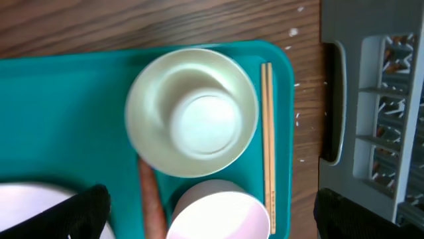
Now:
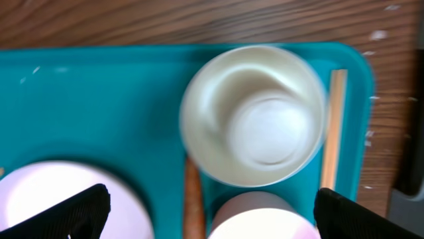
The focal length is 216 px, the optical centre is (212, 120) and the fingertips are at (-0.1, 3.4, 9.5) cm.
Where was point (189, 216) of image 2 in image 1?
[149, 214]
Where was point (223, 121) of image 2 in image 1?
[166, 120]
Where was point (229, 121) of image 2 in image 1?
[170, 119]
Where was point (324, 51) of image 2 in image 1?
[252, 48]
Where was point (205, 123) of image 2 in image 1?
[151, 123]
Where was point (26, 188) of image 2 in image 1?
out of view
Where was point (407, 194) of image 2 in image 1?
[330, 161]
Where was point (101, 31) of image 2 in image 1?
[30, 40]
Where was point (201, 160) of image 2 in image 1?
[150, 158]
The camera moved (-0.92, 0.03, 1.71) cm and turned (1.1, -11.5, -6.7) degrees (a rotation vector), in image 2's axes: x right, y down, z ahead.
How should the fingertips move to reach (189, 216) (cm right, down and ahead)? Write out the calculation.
Match in image 1: (149, 214)
Lens distortion: small
Corrected for the turn = (149, 214) rotated by (-1.1, 11.5, 6.7) degrees = (183, 210)
Shift in x = 183 − 189 = -6 px, too small to triangulate
Depth by eye ≈ 23.0 cm
Right of the camera = (x − centre x) × depth ÷ focal length = (189 − 212) × 23.0 ÷ 216 = -2.4 cm
Down from the camera = (y − centre y) × depth ÷ focal length = (216 − 120) × 23.0 ÷ 216 = 10.2 cm
From the fingertips = (right, down, depth) − fingertips = (-2.4, 10.2, 23.0) − (-0.1, 3.4, 9.5) = (-2.3, 6.8, 13.5) cm
Between the fingers? no
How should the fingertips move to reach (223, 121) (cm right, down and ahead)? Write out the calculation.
Match in image 1: (166, 120)
Lens distortion: small
Corrected for the turn = (166, 120) rotated by (-1.1, 11.5, 6.7) degrees = (210, 121)
Shift in x = 210 − 223 = -13 px
Pixels from centre = 210 − 212 = -2 px
Depth = (focal length × move right − pixels from centre × move ahead) ÷ shift = (216 × (-0.92) − (-2) × 1.71) ÷ (-13) = (-198.72 − (-3.42)) ÷ (-13) = -195.3 ÷ (-13) = 15.0 cm
Right of the camera = (x − centre x) × depth ÷ focal length = (223 − 212) × 15.0 ÷ 216 = 0.8 cm
Down from the camera = (y − centre y) × depth ÷ focal length = (121 − 120) × 15.0 ÷ 216 = 0.1 cm
From the fingertips = (right, down, depth) − fingertips = (0.8, 0.1, 15.0) − (-0.1, 3.4, 9.5) = (0.9, -3.3, 5.5) cm
Between the fingers? no
